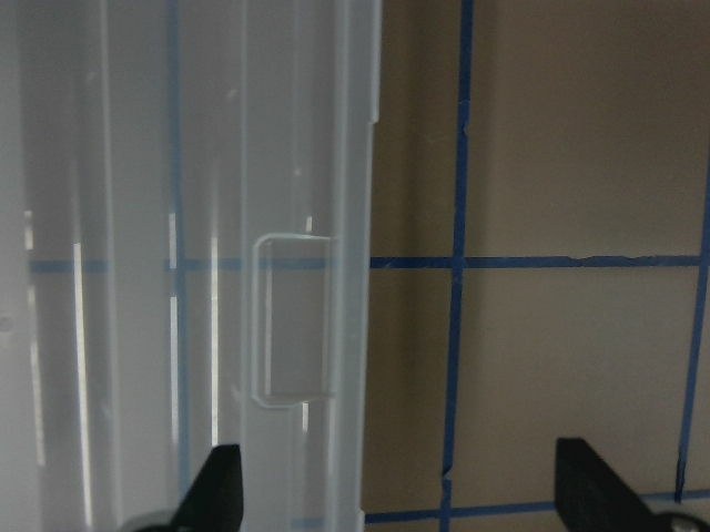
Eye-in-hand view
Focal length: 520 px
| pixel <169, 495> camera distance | 18 in. |
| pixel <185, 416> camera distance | 17 in. |
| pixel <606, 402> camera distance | 19 in. |
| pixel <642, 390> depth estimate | 19 in. |
